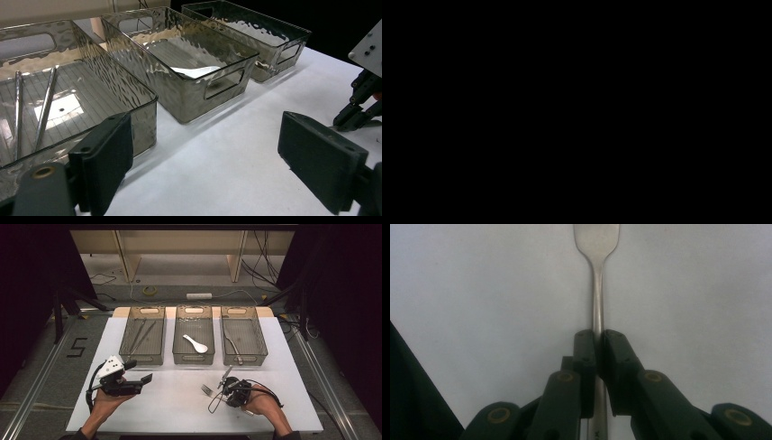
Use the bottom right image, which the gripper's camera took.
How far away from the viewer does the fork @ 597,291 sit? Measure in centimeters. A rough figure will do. 11cm
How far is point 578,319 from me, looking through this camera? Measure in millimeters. 108mm
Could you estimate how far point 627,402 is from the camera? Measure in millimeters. 73mm
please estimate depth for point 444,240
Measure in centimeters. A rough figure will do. 10cm
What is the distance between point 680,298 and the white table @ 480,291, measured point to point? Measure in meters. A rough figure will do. 0.11m
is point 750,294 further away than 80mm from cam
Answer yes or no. yes
